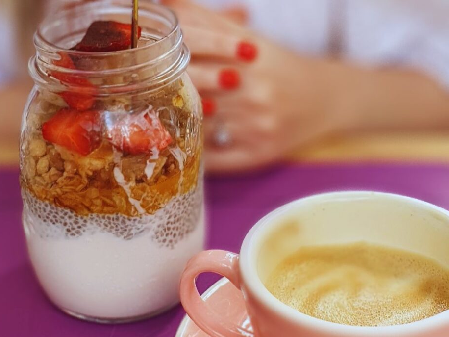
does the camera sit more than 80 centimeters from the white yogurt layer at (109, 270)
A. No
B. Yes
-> A.
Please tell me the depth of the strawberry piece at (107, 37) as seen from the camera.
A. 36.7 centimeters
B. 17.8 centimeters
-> A.
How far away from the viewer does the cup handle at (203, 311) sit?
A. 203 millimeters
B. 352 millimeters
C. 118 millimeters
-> B.
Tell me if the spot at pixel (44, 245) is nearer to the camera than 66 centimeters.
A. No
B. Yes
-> B.
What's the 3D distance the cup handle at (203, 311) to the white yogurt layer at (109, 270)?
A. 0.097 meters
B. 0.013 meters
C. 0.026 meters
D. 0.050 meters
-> D.
